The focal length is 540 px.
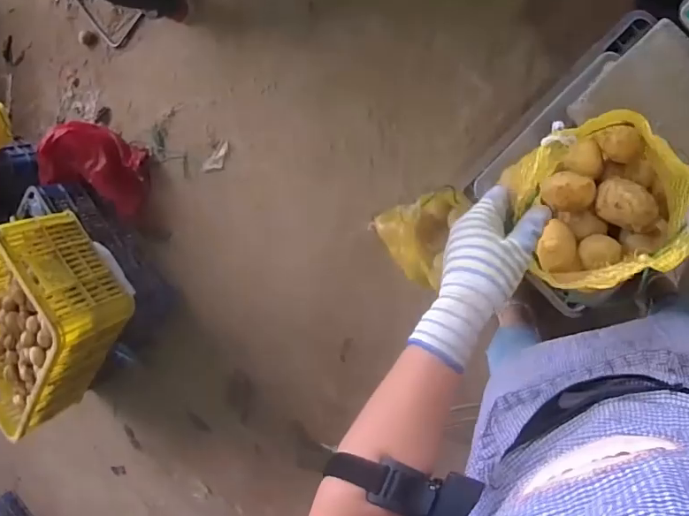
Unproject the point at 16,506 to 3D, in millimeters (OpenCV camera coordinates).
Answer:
(-1745, 1227, 2193)

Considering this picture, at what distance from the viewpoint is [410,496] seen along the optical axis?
1.183 ft

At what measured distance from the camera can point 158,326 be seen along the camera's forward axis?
5.118 ft

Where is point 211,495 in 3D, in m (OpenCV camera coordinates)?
(-0.487, 0.802, 1.705)

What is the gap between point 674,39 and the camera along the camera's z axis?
55.8 cm

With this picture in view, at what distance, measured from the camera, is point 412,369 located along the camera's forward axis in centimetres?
40.3

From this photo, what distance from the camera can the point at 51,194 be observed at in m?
1.422

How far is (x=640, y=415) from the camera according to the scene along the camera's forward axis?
37.5cm

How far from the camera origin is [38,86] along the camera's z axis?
1.664 meters

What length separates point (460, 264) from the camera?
0.422 meters

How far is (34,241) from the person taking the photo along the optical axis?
115.8cm
